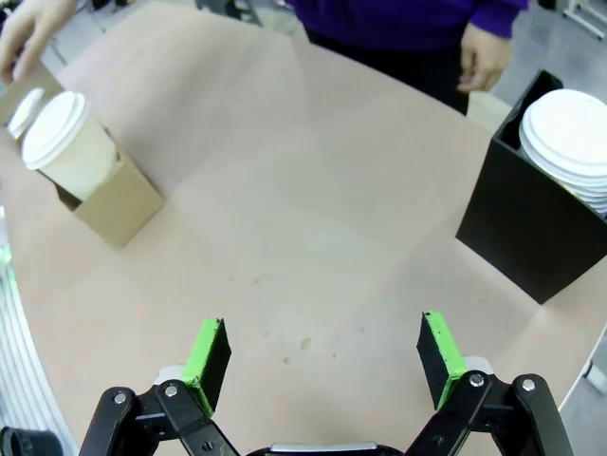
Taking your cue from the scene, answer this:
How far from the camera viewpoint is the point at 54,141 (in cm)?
25.2

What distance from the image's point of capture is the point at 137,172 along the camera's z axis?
35.0 cm

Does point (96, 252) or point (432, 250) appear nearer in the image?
point (432, 250)

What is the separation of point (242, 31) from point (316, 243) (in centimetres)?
45.1

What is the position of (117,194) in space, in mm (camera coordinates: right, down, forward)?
(-207, -46, 344)

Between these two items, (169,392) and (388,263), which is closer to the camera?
(169,392)

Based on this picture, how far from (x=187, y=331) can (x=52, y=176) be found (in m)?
0.211

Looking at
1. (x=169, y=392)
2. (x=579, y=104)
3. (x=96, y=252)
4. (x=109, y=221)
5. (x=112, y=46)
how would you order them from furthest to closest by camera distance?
(x=112, y=46)
(x=96, y=252)
(x=109, y=221)
(x=579, y=104)
(x=169, y=392)

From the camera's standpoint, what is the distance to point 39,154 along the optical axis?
0.250m

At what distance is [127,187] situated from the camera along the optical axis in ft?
1.148

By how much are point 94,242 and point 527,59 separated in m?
2.230

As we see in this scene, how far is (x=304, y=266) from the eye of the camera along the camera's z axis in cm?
33.1

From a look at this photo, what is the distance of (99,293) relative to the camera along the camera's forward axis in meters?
0.368

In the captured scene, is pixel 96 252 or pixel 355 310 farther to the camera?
pixel 96 252

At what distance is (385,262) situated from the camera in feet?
1.039

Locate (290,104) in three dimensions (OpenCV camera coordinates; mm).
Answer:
(-17, -171, 433)

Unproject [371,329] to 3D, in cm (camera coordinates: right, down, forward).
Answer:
(5.9, 8.2, 29.3)

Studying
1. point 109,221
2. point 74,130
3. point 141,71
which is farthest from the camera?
point 141,71

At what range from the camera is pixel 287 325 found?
30.9 centimetres

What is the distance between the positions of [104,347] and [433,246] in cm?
37.0

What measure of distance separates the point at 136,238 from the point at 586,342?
0.507m

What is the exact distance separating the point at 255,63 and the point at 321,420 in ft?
1.614

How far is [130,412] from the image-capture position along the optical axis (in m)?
0.081
